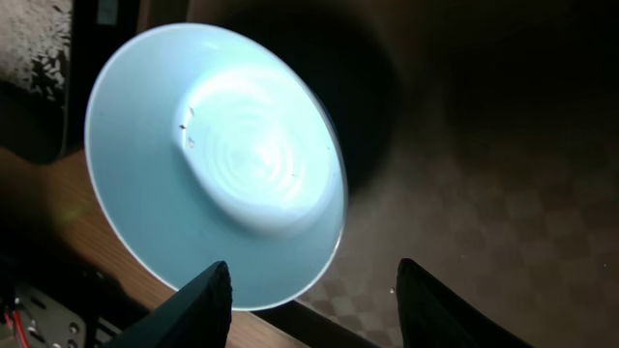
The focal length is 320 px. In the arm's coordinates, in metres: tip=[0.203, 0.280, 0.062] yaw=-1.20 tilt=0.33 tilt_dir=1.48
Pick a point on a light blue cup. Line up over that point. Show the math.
Light blue cup: at (216, 167)
Going straight down, the gripper lands at: (326, 245)
Gap right in the picture ≈ -0.073 m
Gap up in the picture ≈ 0.013 m
Picture right, in the arm's axes = (cos(yaw), sin(yaw)) = (cos(-1.20), sin(-1.20)) = (0.362, -0.932)
Picture up, in the arm's axes = (-sin(yaw), cos(yaw)) = (0.932, 0.362)
Move = gap right × picture right + gap up × picture up = -0.073 × (0.362, -0.932) + 0.013 × (0.932, 0.362) = (-0.014, 0.073) m
Target = tip + move = (0.203, 0.280) + (-0.014, 0.073) = (0.189, 0.353) m
Distance to move = √((-0.014)² + 0.073²) = 0.074 m
Lined up already (within 0.02 m)? 0.074 ≥ 0.02, so no
